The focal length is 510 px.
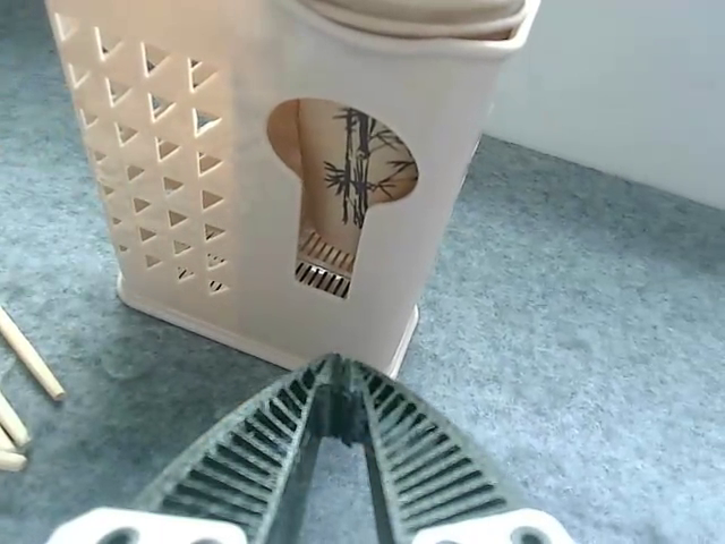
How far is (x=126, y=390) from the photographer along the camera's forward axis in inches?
8.32

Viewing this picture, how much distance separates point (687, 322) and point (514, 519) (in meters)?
0.291

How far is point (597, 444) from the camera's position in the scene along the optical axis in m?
0.235

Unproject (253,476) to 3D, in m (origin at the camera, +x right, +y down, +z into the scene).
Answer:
(-0.021, 0.034, 0.086)

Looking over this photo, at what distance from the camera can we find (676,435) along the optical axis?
24.8 centimetres

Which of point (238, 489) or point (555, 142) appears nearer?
point (238, 489)

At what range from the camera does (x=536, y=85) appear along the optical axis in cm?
40.5

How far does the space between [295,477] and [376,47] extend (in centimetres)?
9.9

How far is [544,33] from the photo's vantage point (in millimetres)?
380

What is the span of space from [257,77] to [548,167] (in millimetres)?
324

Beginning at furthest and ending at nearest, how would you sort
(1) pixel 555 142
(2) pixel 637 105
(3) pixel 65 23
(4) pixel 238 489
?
(1) pixel 555 142
(2) pixel 637 105
(3) pixel 65 23
(4) pixel 238 489

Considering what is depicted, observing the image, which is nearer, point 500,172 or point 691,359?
point 691,359

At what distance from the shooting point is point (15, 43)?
395 mm

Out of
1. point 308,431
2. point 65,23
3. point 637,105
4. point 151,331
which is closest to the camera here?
point 308,431

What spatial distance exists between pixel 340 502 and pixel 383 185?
121mm

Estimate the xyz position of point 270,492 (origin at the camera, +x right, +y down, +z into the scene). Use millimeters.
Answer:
(-17, 36, 83)

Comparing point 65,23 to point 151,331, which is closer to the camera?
point 65,23

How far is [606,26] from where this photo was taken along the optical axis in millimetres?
365

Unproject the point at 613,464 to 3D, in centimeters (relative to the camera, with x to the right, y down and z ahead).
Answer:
(10.7, 8.6, 23.0)

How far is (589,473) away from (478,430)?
0.166 feet

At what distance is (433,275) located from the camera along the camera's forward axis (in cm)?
29.7

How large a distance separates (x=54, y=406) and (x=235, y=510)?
16.2 cm

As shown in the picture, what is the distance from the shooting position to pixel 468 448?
0.300 ft
